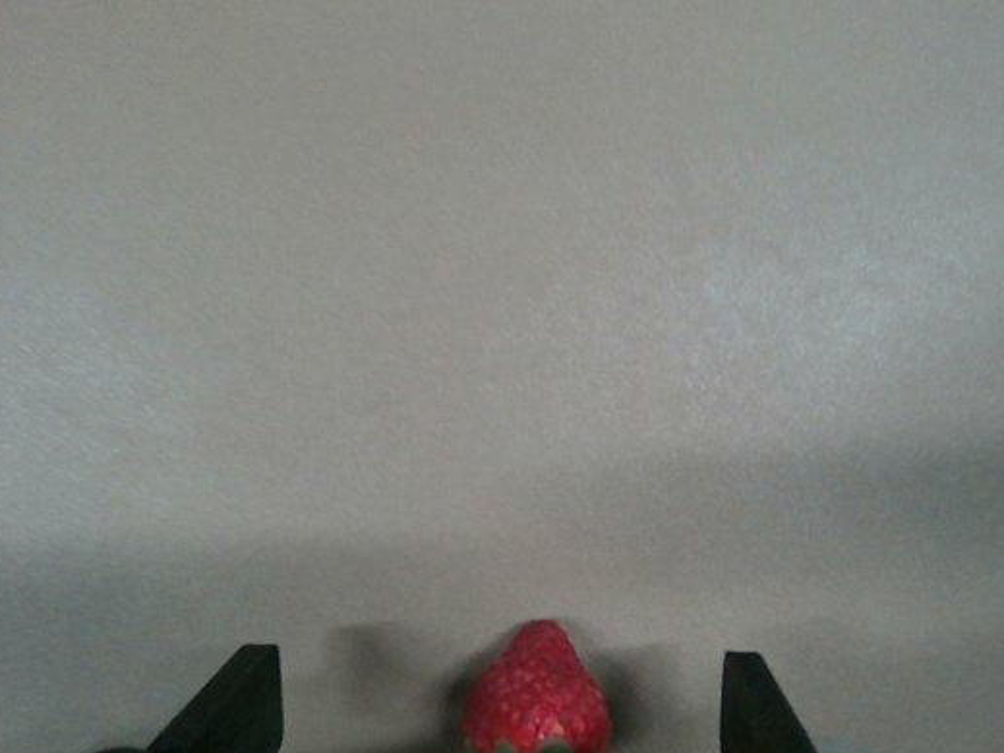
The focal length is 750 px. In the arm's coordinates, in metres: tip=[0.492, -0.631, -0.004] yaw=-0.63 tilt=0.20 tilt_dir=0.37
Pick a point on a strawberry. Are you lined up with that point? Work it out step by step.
Strawberry: at (536, 726)
Going straight down, the gripper lands at: (502, 694)
Offset right in the picture ≈ 0.005 m
Offset up in the picture ≈ 0.001 m
Picture right, in the arm's axes = (cos(yaw), sin(yaw)) = (cos(-0.63), sin(-0.63)) = (0.808, -0.589)
Picture up, in the arm's axes = (-sin(yaw), cos(yaw)) = (0.589, 0.808)
Move = offset right * picture right + offset up * picture up = 0.005 * (0.808, -0.589) + 0.001 * (0.589, 0.808) = (0.005, -0.002) m
New position = tip + move = (0.492, -0.631) + (0.005, -0.002) = (0.497, -0.633) m
Distance to move = sqrt(0.005^2 + (-0.002)^2) = 0.005 m
Lined up (within 0.02 m)? 0.005 < 0.02, so yes
